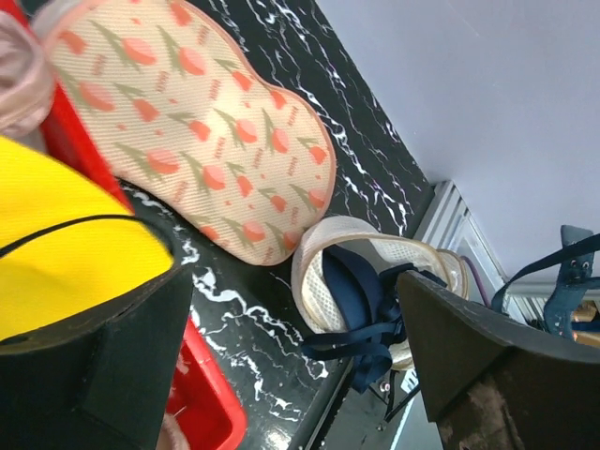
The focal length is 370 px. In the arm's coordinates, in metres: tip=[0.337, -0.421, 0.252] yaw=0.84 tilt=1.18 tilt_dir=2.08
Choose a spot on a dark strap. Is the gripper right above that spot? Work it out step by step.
Dark strap: at (20, 243)
Where the gripper would land: (136, 287)
Error right in the image ≈ -0.090 m
Error up in the image ≈ 0.019 m
Image right, in the arm's axes = (cos(yaw), sin(yaw)) = (cos(0.84), sin(0.84)) = (0.667, 0.745)
Image up, in the arm's axes = (-sin(yaw), cos(yaw)) = (-0.745, 0.667)
Move = error right · image right + error up · image up = -0.090 · (0.667, 0.745) + 0.019 · (-0.745, 0.667) = (-0.074, -0.054) m
Target = tip + move = (0.337, -0.421) + (-0.074, -0.054) = (0.263, -0.475) m
Length of the move = √((-0.074)² + (-0.054)²) = 0.092 m
Lined up (within 0.02 m)? 0.092 ≥ 0.02, so no
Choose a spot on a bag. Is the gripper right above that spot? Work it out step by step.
Bag: at (119, 300)
Where the gripper would land: (136, 287)
Error right in the image ≈ -0.067 m
Error up in the image ≈ -0.010 m
Image right, in the arm's axes = (cos(yaw), sin(yaw)) = (cos(0.84), sin(0.84)) = (0.667, 0.745)
Image up, in the arm's axes = (-sin(yaw), cos(yaw)) = (-0.745, 0.667)
Move = error right · image right + error up · image up = -0.067 · (0.667, 0.745) + (-0.010) · (-0.745, 0.667) = (-0.037, -0.057) m
Target = tip + move = (0.337, -0.421) + (-0.037, -0.057) = (0.300, -0.478) m
Length of the move = √((-0.037)² + (-0.057)²) = 0.068 m
Lined up (within 0.02 m)? 0.068 ≥ 0.02, so no
